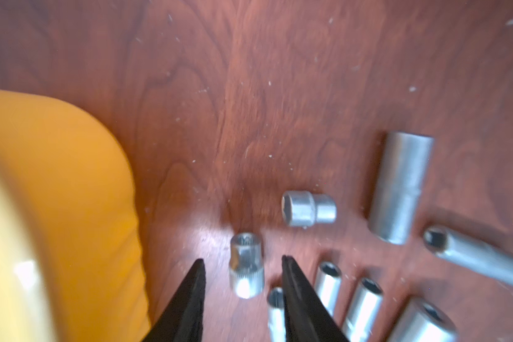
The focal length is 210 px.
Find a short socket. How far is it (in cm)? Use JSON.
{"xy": [246, 269], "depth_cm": 10.0}
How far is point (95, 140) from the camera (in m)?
0.086
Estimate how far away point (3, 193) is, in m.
0.043
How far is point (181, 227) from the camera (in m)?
0.112
